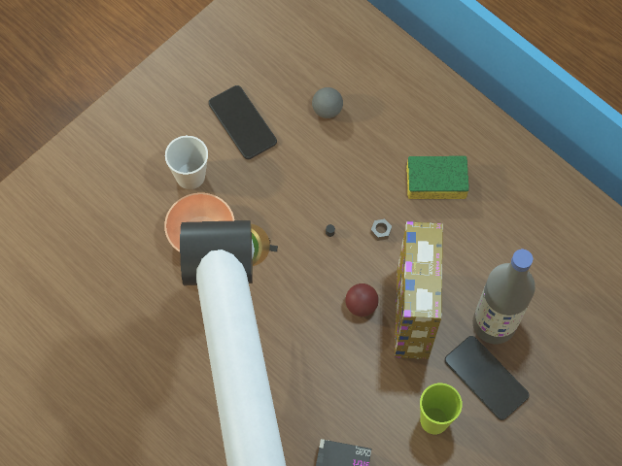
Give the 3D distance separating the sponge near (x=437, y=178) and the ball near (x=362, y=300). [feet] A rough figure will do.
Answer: approx. 1 foot
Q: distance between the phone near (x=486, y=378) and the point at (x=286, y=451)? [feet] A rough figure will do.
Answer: approx. 1 foot
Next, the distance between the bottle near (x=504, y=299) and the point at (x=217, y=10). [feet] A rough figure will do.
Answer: approx. 3 feet
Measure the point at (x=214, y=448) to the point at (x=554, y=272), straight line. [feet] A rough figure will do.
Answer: approx. 2 feet
